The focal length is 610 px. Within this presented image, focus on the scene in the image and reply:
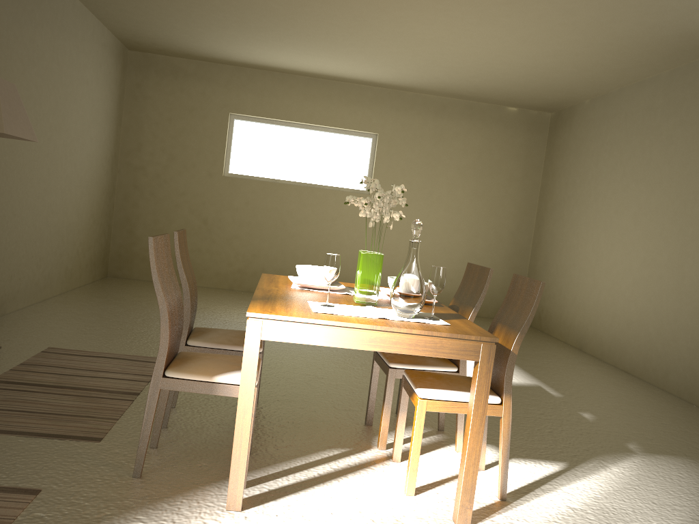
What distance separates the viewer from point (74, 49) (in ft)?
19.8

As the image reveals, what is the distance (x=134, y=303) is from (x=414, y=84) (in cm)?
438

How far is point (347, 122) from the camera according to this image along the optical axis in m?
8.25

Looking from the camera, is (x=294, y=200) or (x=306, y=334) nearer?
(x=306, y=334)

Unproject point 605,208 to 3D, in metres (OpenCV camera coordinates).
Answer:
(2.86, -0.60, 6.77)

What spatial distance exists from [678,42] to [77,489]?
5.47m

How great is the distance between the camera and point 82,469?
2.56m

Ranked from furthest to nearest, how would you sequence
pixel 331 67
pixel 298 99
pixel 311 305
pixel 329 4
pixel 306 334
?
pixel 298 99
pixel 331 67
pixel 329 4
pixel 311 305
pixel 306 334

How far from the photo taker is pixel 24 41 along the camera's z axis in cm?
495

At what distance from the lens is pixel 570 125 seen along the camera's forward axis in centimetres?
788

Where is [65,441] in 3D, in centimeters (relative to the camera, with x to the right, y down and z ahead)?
(-132, 84, 281)

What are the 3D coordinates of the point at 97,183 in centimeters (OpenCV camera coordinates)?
(-302, -94, 726)

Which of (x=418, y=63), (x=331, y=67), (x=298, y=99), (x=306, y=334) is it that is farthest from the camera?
(x=298, y=99)

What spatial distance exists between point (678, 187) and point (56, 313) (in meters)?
5.79

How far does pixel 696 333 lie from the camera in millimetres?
5081

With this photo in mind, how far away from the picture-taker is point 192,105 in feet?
26.4

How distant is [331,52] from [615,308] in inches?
163

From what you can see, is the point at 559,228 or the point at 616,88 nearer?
the point at 616,88

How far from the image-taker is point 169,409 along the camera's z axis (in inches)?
123

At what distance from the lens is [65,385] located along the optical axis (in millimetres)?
3581

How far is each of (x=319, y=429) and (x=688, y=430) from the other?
272cm

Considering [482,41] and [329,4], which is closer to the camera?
[329,4]

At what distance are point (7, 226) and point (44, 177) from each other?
2.60 feet
